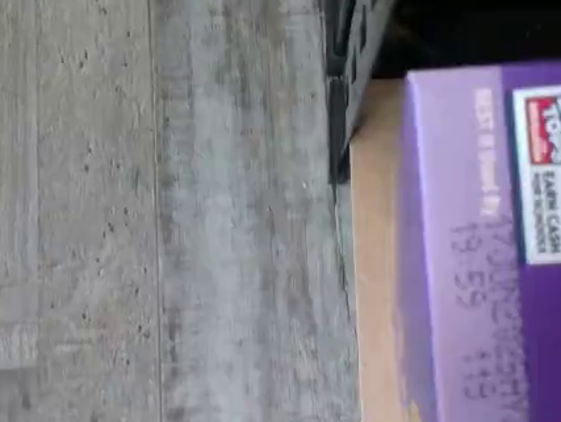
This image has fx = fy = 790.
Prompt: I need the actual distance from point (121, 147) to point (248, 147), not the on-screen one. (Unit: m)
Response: 0.06

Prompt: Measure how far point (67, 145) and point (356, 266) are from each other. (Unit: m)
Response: 0.16

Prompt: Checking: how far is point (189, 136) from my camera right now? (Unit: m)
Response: 0.39

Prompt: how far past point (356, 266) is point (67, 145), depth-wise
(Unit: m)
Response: 0.07

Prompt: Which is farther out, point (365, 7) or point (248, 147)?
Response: point (248, 147)

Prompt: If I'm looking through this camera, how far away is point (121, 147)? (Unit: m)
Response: 0.39

